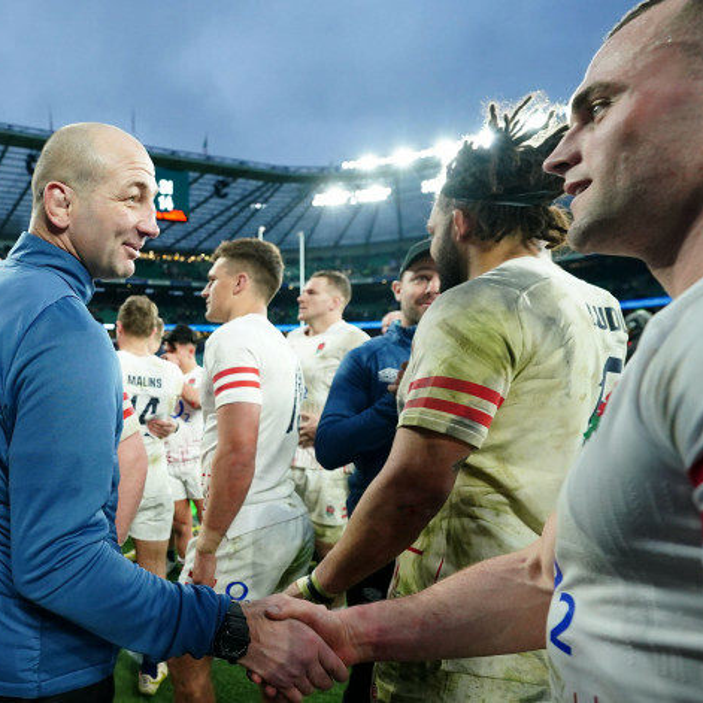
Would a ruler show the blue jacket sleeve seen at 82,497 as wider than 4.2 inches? yep
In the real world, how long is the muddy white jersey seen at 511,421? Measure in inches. Looks like 25.5 inches.
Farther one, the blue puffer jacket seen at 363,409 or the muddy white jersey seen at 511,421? The blue puffer jacket, it's more distant.
